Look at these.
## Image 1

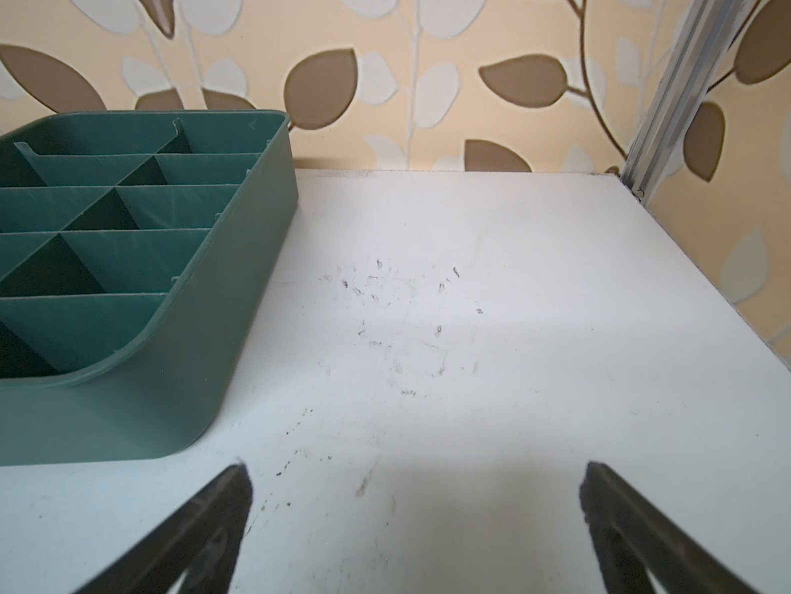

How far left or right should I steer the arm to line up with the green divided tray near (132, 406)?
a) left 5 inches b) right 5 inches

a) left 5 inches

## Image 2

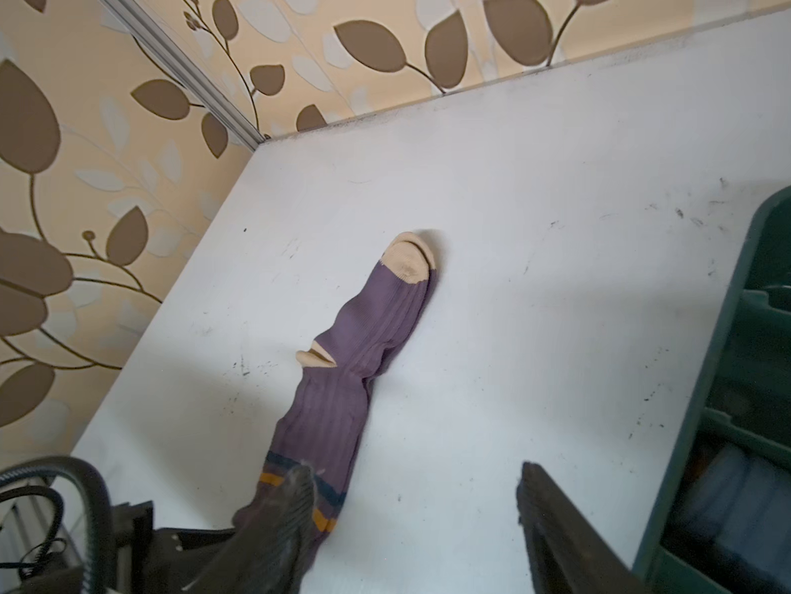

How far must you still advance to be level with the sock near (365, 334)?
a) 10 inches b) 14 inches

a) 10 inches

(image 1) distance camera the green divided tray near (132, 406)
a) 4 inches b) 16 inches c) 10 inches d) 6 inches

d) 6 inches

